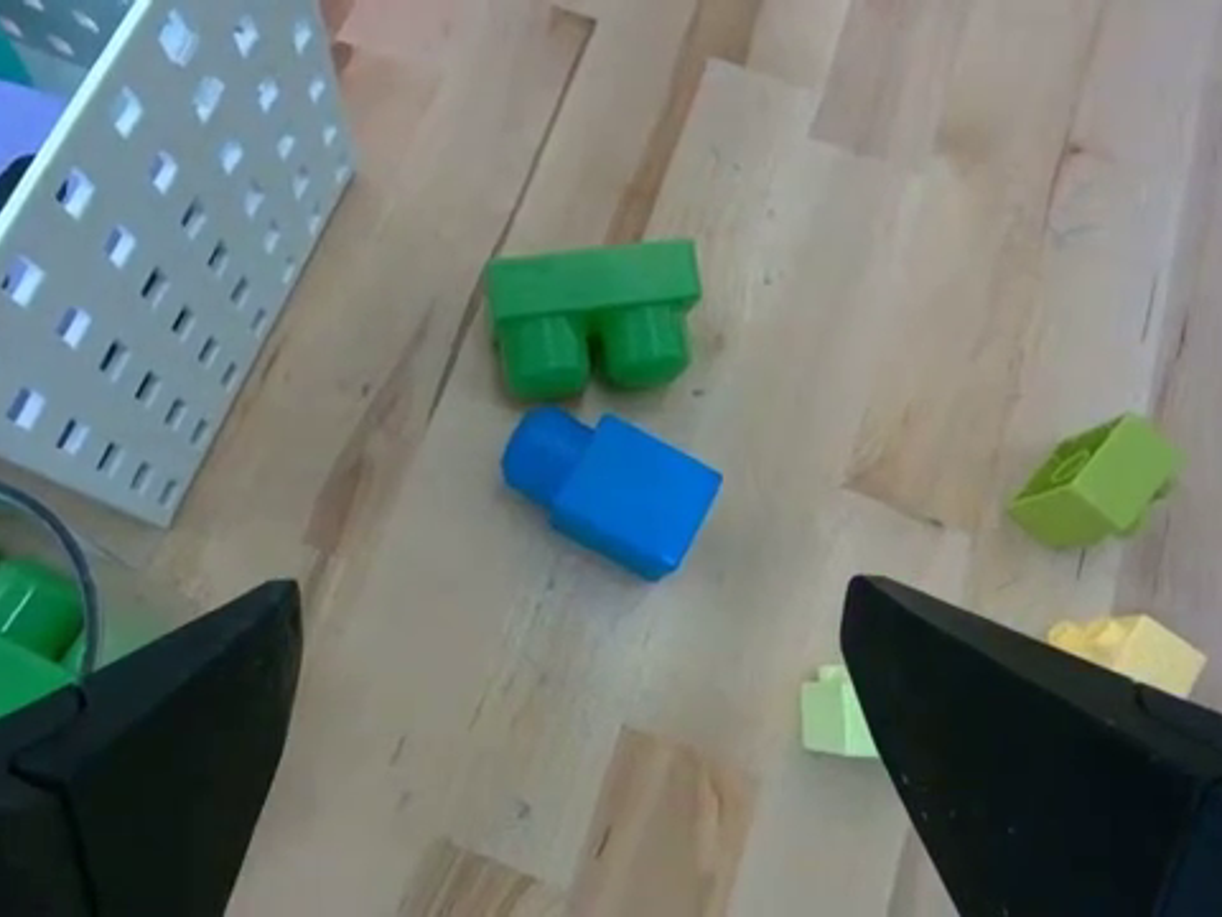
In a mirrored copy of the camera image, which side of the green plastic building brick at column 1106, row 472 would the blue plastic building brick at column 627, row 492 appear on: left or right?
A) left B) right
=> B
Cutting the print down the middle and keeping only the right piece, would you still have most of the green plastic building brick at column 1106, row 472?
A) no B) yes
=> B
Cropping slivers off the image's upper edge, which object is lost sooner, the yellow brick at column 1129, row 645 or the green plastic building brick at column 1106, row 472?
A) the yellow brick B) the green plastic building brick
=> B
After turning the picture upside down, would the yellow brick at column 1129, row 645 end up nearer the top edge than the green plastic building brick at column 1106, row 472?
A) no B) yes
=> B
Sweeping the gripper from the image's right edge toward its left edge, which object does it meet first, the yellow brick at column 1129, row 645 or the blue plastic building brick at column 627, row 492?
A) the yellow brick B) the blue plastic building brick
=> A
